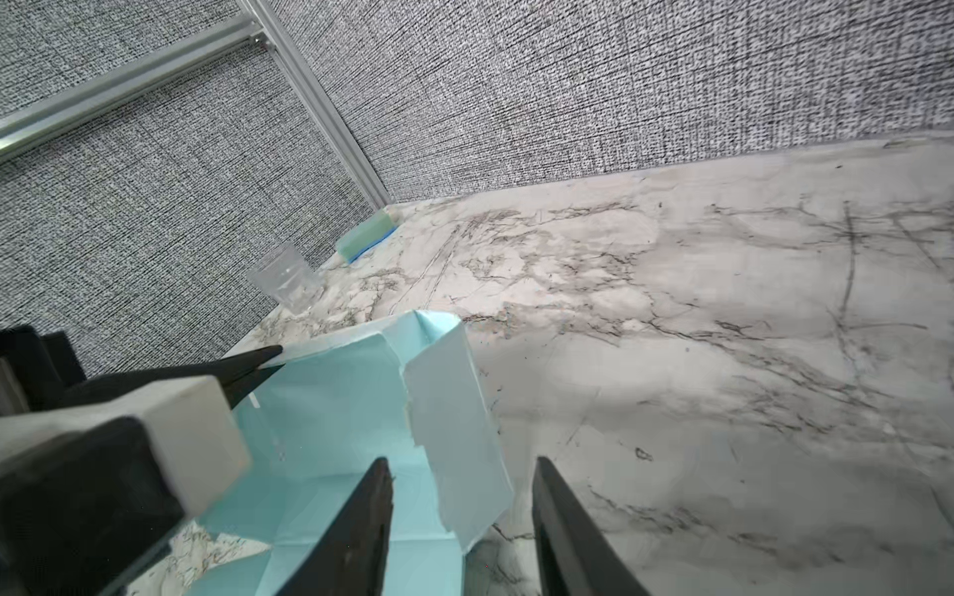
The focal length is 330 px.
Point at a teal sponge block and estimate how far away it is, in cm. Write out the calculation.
Location: (375, 228)
Opposite edges: (340, 254), (391, 217)
Apparent span = sqrt((391 - 340)**2 + (254 - 217)**2) = 63 px
True span ~ 11.0 cm
Distance from the camera = focal length * true span / apparent span = 330 * 11.0 / 63 = 57.6 cm
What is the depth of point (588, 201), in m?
0.371
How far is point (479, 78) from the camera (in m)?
0.470
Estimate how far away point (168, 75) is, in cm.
55.3
